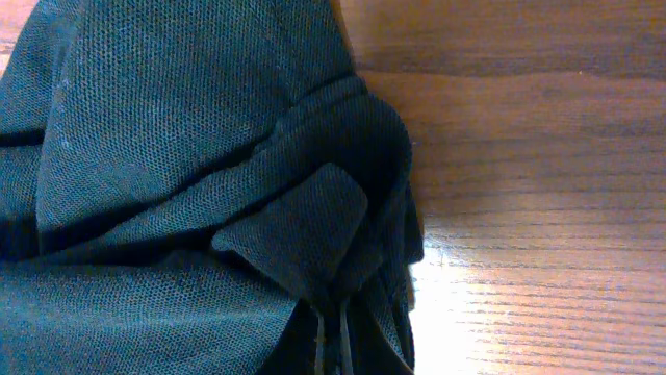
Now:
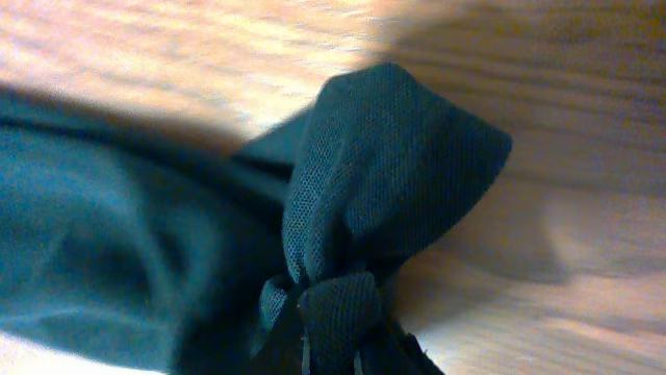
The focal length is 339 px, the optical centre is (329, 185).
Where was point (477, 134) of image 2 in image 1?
moved
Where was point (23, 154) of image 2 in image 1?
out of view
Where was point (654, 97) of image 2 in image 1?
out of view
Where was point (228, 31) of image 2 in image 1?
out of view
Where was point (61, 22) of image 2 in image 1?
out of view
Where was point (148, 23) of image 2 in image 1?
out of view
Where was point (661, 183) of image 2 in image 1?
out of view
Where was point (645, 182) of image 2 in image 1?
out of view
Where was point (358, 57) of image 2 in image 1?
out of view
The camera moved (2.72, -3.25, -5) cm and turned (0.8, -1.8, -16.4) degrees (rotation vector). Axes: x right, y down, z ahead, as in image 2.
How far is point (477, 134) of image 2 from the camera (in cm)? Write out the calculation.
In image 1: it moved, so can't triangulate
Depth ~ 9.6 cm
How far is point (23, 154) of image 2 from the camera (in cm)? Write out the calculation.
In image 1: out of view, so can't triangulate
Depth ~ 16.2 cm
